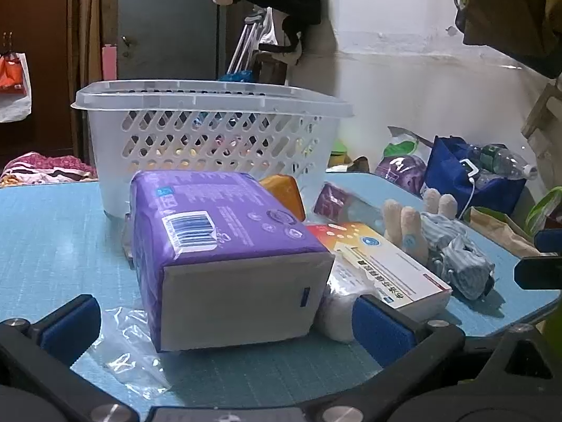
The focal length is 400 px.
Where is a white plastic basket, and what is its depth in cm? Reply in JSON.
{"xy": [212, 138], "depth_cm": 37.3}
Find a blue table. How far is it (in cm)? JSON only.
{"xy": [30, 246], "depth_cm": 33.4}
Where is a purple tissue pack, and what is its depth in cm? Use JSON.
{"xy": [226, 251], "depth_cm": 19.1}
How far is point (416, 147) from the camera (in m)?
1.066
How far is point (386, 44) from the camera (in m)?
1.130
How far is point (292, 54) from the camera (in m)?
1.597
